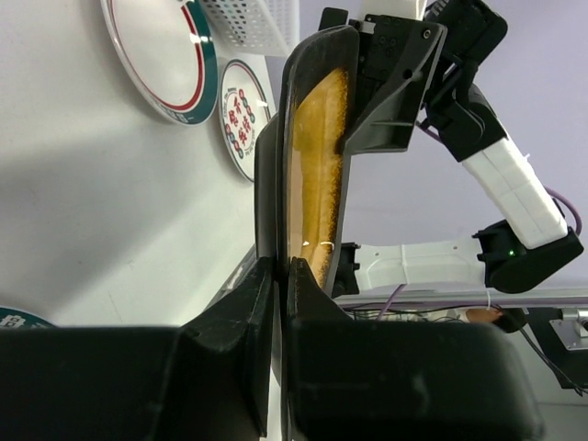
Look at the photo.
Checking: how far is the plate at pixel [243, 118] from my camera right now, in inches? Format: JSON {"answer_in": 23.7}
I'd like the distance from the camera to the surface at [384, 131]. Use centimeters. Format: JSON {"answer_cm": 29.6}
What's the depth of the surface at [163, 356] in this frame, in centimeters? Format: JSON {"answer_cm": 3.5}
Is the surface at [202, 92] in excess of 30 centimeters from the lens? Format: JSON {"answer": true}
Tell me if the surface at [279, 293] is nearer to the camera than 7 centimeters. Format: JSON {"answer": false}
